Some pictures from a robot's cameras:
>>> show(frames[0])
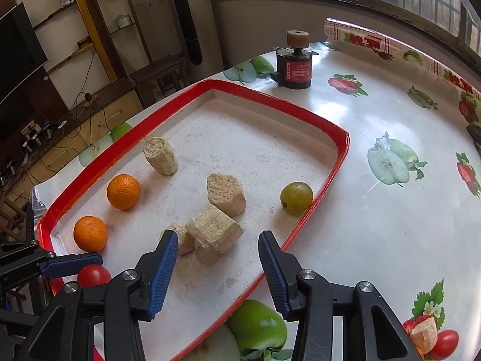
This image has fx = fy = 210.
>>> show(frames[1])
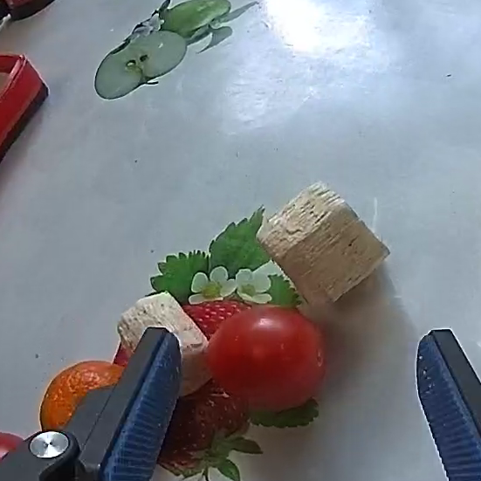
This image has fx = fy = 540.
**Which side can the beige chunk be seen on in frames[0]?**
Left

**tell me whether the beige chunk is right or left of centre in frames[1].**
Right

